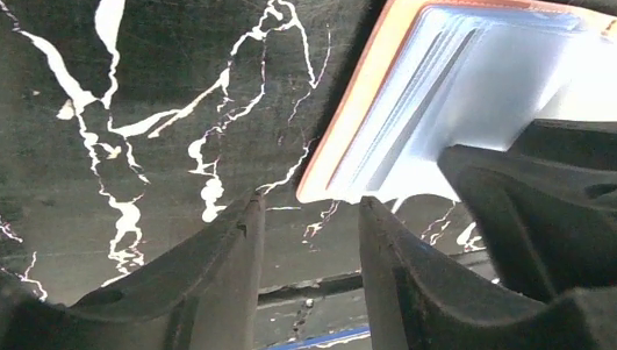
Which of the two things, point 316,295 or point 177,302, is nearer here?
point 177,302

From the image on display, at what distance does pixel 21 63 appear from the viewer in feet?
0.442

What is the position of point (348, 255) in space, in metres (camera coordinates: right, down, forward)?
(0.022, 0.044, 0.282)

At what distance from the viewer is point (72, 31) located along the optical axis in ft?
0.434

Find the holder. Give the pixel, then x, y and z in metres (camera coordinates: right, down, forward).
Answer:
(379, 80), at (0.025, -0.033, 0.176)

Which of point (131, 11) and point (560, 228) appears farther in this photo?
point (560, 228)

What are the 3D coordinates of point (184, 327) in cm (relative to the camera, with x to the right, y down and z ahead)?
(-1.6, 1.9, 6.4)

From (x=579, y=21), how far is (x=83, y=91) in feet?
0.574

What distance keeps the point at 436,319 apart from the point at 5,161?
0.150 meters

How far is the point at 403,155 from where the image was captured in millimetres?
209

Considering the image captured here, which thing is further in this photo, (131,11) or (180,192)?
(180,192)

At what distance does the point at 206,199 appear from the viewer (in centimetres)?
20.5

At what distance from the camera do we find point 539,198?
16.2 cm

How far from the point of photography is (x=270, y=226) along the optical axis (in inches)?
9.24

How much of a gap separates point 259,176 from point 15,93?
0.301 ft

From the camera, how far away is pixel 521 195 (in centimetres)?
17.0

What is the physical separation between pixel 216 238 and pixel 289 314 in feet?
0.755

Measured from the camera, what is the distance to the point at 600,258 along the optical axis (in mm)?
146
